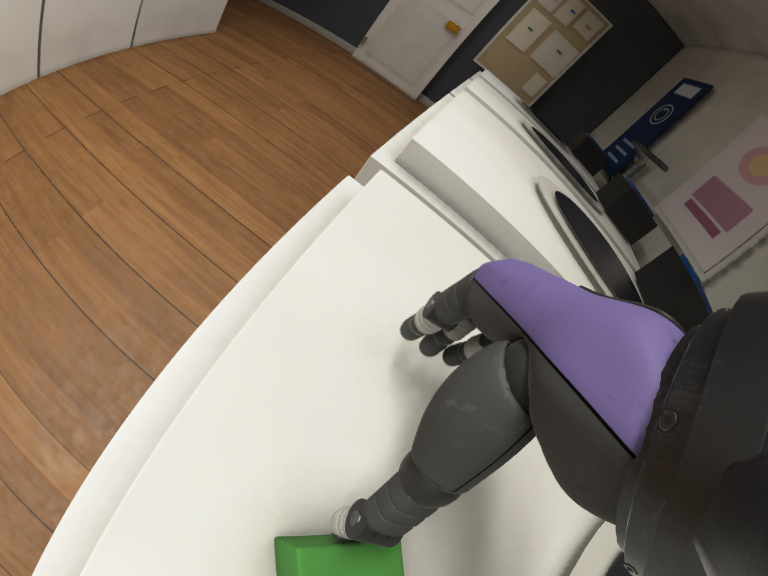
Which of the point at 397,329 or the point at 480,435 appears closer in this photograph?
the point at 480,435

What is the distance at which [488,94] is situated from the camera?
1.255 meters

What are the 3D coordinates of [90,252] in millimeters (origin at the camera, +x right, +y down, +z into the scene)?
(-1034, -125, 861)

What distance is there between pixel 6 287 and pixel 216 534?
4.181ft

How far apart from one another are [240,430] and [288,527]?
0.055 m

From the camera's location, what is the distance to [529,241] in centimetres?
49.4

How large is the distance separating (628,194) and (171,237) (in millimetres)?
2103

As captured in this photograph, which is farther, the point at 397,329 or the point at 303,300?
the point at 397,329

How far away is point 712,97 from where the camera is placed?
4.698 ft

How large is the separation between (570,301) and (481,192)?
44.6 centimetres

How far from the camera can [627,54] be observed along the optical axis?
7.949ft

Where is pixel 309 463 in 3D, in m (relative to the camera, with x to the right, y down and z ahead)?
(-0.039, 0.091, 0.156)

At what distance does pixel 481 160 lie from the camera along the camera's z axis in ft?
1.896

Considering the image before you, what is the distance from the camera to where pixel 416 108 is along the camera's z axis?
3.389m

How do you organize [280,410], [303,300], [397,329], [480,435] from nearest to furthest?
[480,435] → [280,410] → [303,300] → [397,329]

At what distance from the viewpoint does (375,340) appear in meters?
0.224

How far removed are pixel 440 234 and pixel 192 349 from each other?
25.6cm

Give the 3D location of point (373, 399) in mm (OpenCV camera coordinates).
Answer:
(-6, 68, 199)

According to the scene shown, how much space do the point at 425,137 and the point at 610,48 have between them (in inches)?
158.05

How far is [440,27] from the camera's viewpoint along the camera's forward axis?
112.56 inches

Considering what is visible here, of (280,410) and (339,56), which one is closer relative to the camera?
(280,410)

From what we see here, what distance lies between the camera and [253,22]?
261.1cm

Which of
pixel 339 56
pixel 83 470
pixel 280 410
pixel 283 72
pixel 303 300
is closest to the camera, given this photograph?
pixel 280 410
